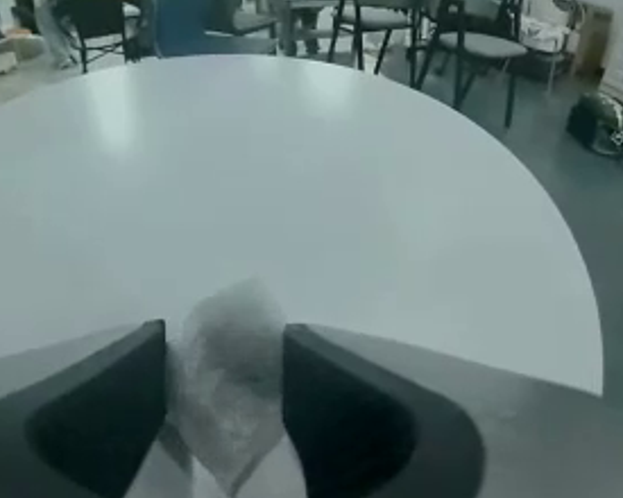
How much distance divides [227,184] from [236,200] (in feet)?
0.06

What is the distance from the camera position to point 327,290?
0.576 ft

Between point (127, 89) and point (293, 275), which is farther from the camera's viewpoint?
point (127, 89)

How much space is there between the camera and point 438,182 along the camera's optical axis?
0.24 m

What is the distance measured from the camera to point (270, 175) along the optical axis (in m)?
0.23

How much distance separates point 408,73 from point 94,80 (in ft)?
8.25

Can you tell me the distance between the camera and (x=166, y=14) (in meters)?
1.07

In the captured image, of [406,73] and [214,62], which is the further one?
[406,73]

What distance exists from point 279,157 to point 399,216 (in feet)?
0.30

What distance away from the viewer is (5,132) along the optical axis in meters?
0.23

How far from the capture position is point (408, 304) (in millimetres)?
176

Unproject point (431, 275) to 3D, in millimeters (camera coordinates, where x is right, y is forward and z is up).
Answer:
(63, 189, -15)

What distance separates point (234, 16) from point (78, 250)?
5.563ft

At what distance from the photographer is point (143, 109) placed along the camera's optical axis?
0.27 metres

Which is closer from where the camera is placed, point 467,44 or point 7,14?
point 467,44

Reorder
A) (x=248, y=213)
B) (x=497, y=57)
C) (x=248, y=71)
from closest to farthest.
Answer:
(x=248, y=213), (x=248, y=71), (x=497, y=57)

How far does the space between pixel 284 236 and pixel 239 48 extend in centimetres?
132.8

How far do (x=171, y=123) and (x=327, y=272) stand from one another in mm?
188

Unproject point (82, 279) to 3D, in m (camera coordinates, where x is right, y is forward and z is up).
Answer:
(-0.116, 0.157, -0.022)

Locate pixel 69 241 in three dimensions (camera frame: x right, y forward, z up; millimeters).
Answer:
(-138, 170, -2)

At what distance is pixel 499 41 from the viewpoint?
154.4cm

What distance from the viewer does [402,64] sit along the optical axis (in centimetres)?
251.2

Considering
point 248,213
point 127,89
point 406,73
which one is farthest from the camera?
point 406,73
